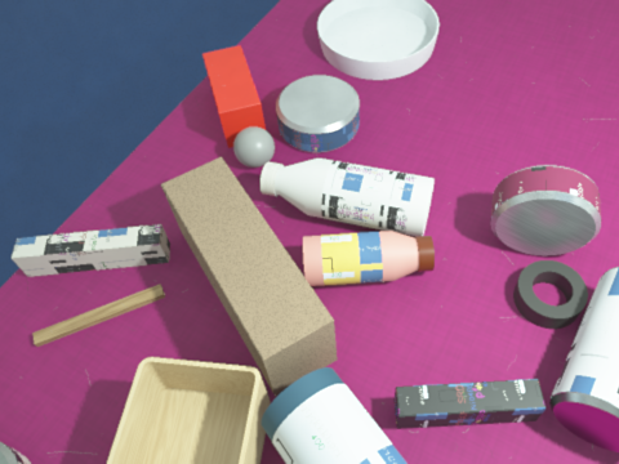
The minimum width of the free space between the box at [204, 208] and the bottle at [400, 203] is 1 inch.
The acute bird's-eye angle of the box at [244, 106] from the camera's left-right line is 74 deg.
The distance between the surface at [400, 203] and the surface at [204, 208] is 6 inches.
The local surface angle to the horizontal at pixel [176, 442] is 0 deg.
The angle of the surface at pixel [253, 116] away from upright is 0 deg.
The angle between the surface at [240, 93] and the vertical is 90 deg.
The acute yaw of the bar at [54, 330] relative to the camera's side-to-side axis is 23 deg.
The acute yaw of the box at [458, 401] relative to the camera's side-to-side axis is 1 deg.
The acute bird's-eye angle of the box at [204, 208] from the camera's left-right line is 60 deg.
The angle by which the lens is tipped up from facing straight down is 36 deg.
